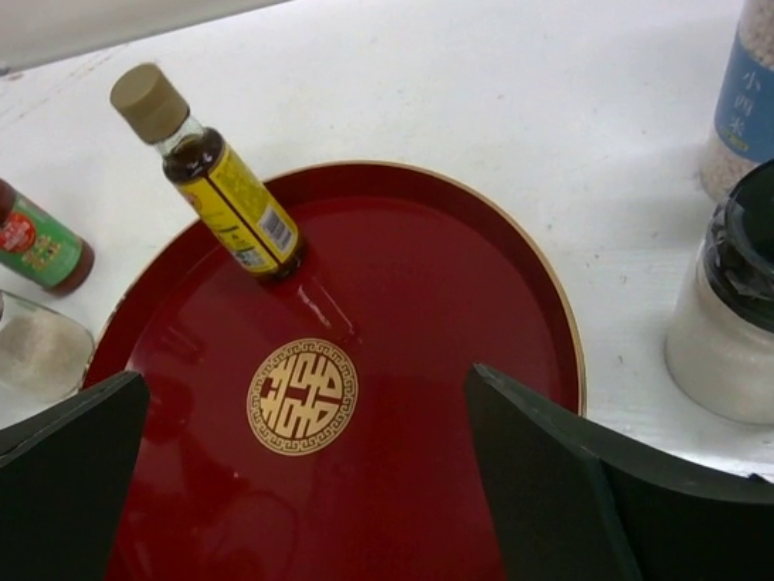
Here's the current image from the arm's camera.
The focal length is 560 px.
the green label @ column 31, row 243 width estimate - 60 millimetres.
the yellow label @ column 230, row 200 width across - 39 millimetres.
